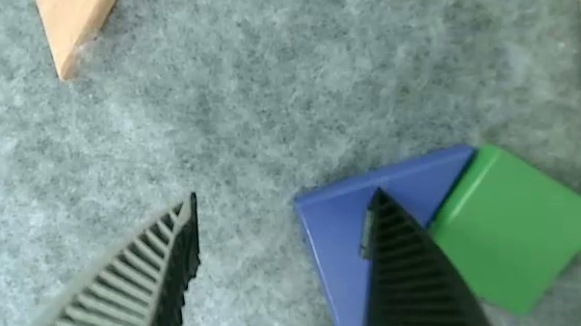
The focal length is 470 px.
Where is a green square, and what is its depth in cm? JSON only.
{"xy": [505, 226], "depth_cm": 12.2}
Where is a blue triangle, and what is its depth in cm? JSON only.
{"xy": [333, 211], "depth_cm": 12.6}
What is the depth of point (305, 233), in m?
0.129
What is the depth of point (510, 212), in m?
0.121
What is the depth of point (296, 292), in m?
0.140
